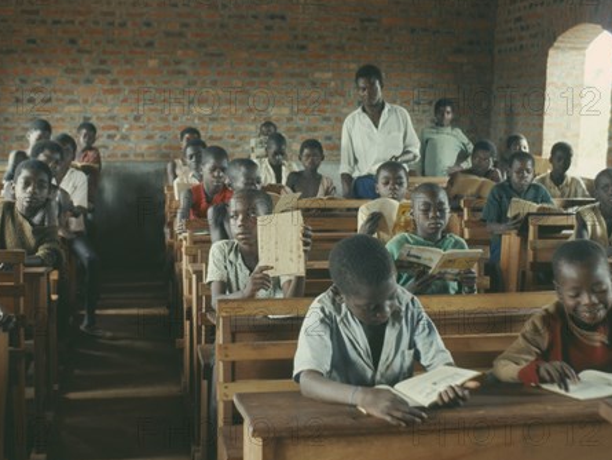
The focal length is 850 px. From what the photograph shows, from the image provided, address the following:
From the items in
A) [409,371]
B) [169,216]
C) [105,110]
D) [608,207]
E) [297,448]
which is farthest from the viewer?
[105,110]

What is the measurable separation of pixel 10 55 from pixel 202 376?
7.43 m

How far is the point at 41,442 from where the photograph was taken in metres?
4.26

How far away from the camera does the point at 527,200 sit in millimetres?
6316

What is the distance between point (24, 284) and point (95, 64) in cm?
655

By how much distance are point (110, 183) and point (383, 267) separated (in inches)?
330

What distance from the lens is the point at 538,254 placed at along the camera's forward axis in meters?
5.61

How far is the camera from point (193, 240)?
5051 mm

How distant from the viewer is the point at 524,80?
10.3 metres

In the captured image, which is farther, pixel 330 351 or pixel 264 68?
pixel 264 68

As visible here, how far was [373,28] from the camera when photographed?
10773mm

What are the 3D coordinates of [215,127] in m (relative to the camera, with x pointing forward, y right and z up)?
(10.57, -1.13, 1.27)

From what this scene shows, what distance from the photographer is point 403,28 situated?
35.6 feet

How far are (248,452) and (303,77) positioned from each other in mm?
8761

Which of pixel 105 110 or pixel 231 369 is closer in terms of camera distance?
pixel 231 369

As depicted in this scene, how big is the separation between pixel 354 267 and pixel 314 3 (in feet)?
28.3

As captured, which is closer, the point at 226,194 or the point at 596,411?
the point at 596,411

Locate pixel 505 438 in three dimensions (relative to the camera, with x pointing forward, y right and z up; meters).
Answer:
(2.34, 0.54, -0.57)

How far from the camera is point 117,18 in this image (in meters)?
10.2

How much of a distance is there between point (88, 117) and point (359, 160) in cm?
449

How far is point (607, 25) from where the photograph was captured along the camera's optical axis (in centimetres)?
868

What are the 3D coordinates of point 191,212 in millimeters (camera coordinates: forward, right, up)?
(6191, -831, 125)

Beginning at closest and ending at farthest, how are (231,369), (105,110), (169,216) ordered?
(231,369) < (169,216) < (105,110)
